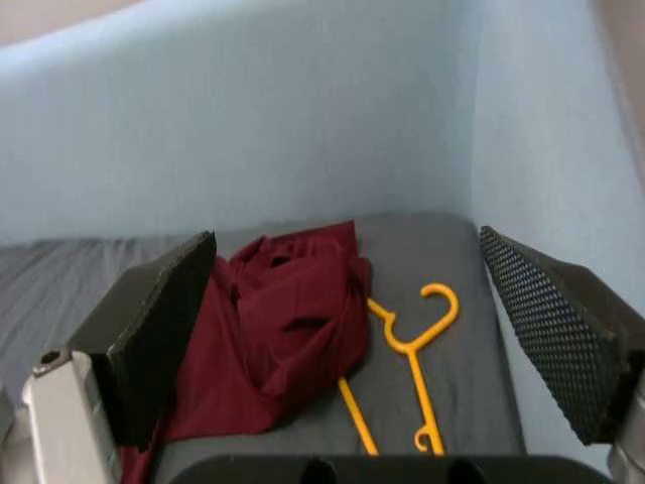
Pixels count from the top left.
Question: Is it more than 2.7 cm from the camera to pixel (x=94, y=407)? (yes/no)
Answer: yes

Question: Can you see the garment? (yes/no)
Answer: yes

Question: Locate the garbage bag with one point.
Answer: garbage bag not found

